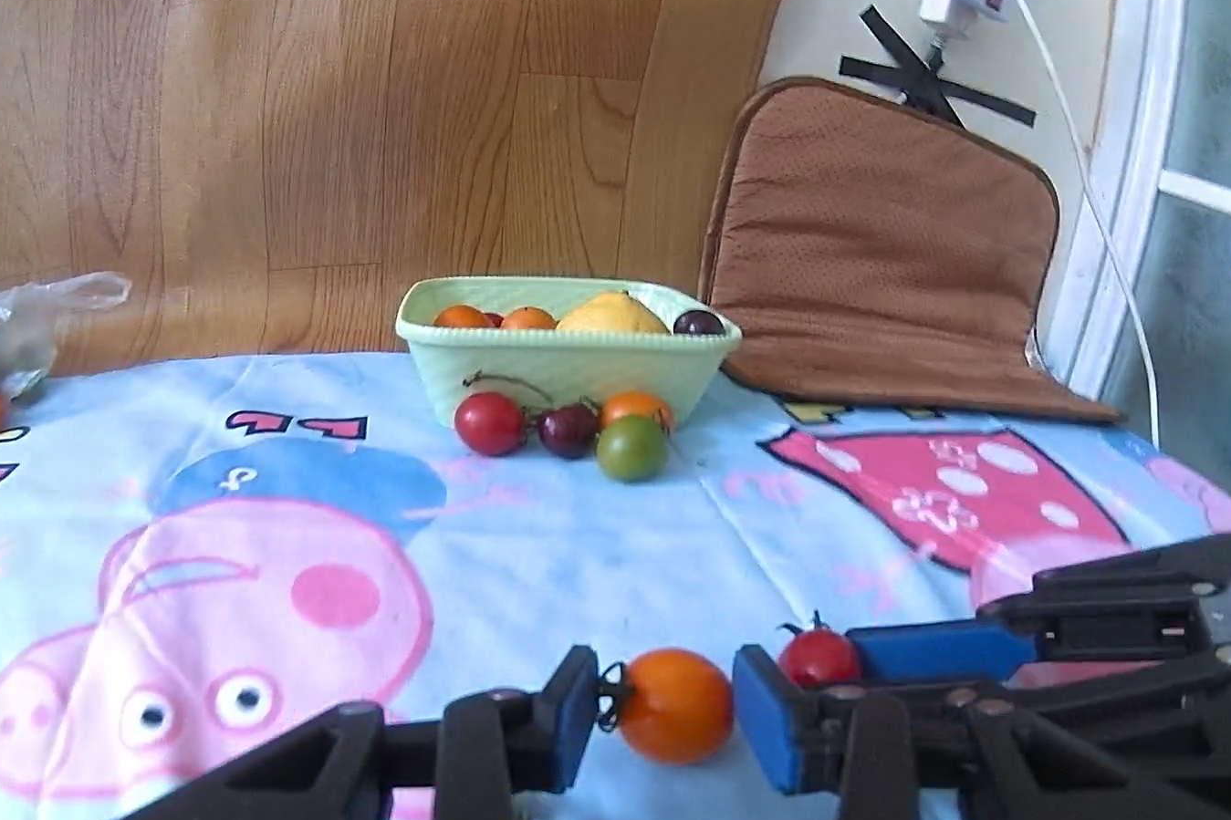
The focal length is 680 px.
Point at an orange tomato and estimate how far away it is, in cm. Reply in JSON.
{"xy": [678, 705], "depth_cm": 14.7}
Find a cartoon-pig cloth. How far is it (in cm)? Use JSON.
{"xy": [567, 534], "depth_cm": 24.5}
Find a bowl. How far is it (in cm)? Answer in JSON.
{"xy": [567, 359], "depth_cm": 29.3}
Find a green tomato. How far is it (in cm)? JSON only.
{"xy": [631, 446], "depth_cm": 27.6}
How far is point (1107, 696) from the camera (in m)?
0.102
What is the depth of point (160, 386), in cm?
31.3
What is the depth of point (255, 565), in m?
0.198
